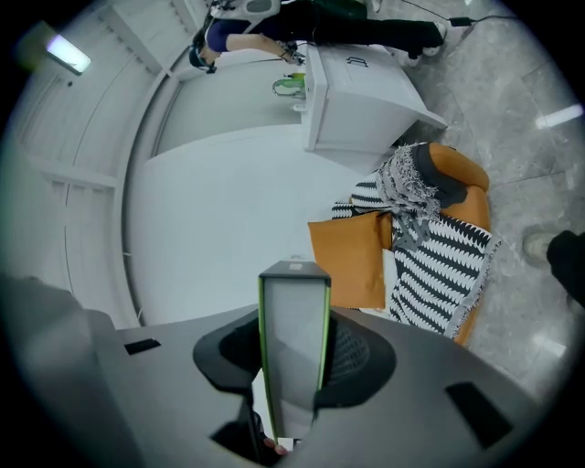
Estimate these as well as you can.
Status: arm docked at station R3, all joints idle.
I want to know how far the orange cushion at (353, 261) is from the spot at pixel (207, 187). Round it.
114cm
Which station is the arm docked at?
The arm is docked at station R3.
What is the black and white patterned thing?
It is a fringed throw blanket.
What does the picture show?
A fisheye view, turned on its side, shows a gripper holding a pale object with green edges in a white-walled room, with a tan seat draped in a patterned throw, a white cabinet and a person nearby.
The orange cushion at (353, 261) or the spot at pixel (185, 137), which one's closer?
The orange cushion at (353, 261)
